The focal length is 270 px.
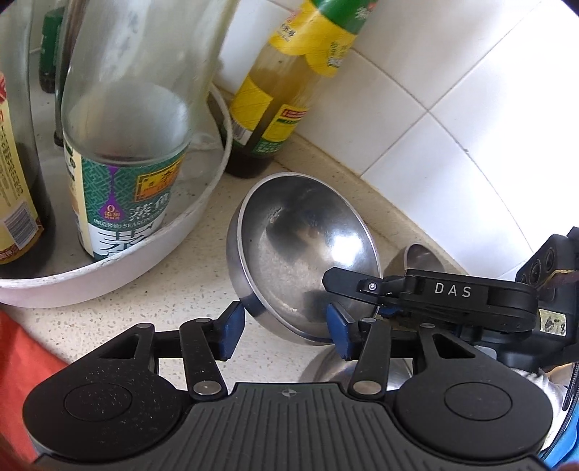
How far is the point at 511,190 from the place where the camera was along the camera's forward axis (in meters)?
0.272

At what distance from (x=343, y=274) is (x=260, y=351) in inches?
3.53

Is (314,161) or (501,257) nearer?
(314,161)

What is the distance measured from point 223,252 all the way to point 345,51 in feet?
0.655

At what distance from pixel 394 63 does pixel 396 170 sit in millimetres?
135

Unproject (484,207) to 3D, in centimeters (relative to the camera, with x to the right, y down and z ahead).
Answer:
(27.6, -5.1, 30.7)

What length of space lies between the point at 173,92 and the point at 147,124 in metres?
0.014

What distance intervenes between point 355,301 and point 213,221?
14.2cm

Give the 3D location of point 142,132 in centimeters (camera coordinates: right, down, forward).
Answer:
(-5.2, -4.0, 8.0)

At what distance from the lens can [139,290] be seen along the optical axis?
0.174m

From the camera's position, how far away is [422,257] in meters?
0.302

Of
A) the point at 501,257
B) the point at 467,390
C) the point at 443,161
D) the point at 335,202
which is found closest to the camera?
the point at 467,390

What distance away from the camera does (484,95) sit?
0.678 ft

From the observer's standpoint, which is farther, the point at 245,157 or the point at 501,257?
the point at 501,257

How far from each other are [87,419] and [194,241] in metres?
0.188

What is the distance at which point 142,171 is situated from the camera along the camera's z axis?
0.088m

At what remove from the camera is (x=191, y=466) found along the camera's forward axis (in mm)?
34

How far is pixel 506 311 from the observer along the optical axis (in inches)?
3.87

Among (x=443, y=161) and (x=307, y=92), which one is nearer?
(x=307, y=92)

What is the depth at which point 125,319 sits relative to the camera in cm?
15.8

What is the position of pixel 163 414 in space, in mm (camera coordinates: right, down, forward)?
(-28, 39, 48)

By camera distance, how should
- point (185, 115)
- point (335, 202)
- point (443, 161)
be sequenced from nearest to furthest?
point (185, 115)
point (335, 202)
point (443, 161)

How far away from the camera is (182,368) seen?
16.3 centimetres
